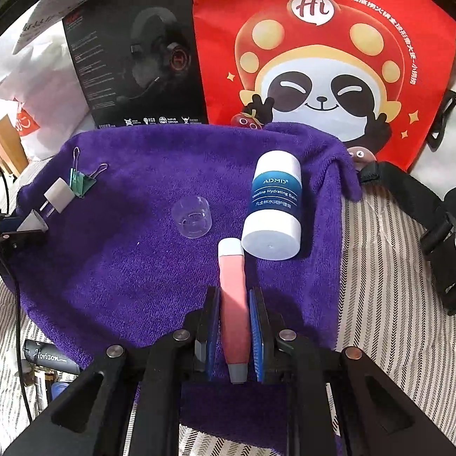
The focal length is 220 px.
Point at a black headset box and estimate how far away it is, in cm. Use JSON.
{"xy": [159, 82], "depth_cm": 18.9}
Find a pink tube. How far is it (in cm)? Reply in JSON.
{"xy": [234, 312], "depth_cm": 10.8}
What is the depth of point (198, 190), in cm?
17.8
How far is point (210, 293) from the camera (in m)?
0.109
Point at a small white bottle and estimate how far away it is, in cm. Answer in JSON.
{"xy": [272, 225], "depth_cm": 11.5}
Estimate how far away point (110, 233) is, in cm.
16.0
